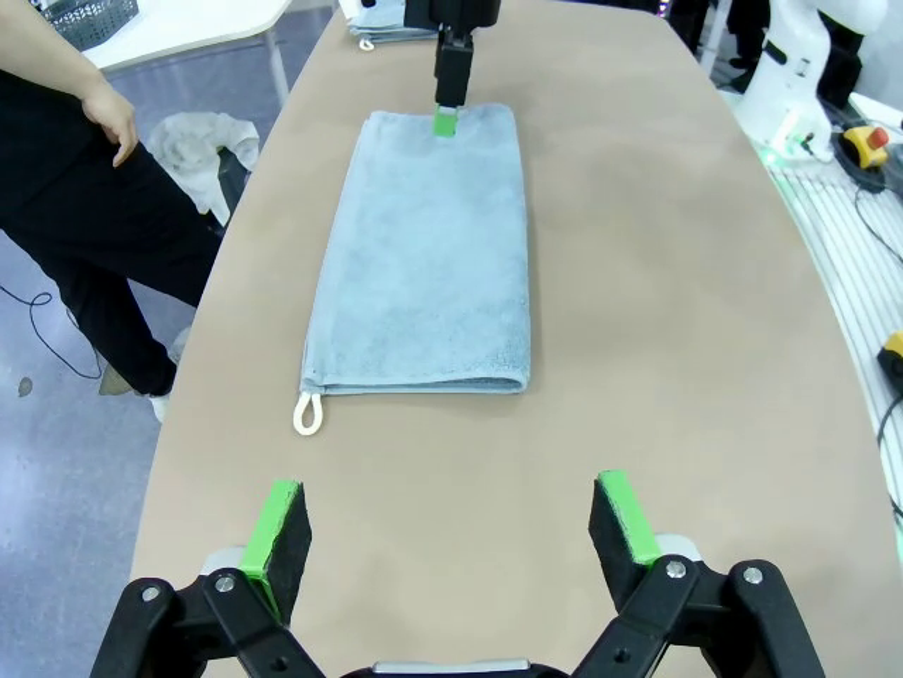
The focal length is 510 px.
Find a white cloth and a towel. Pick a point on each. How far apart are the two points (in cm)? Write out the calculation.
White cloth: pixel (186, 141), depth ≈ 119.9 cm
Towel: pixel (421, 311), depth ≈ 40.6 cm
Difference across the image ≈ 88.1 cm
Depth difference = 119.9 - 40.6 = 79.3 cm
Total distance = sqrt(difference across the image^2 + depth difference^2) = sqrt(88.1^2 + 79.3^2) = 118.5 cm
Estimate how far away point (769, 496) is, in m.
0.32
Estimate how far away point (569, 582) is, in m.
0.30
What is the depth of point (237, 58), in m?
2.46
